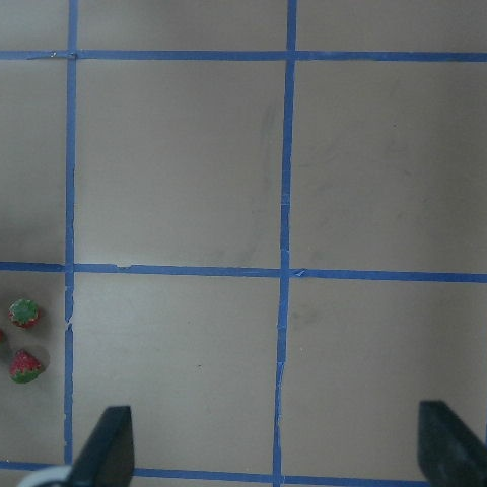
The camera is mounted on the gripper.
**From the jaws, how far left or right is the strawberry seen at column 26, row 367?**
left 0.249 m

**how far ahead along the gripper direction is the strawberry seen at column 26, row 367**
0.349 m

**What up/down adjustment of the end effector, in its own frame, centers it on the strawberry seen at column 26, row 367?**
down 0.116 m

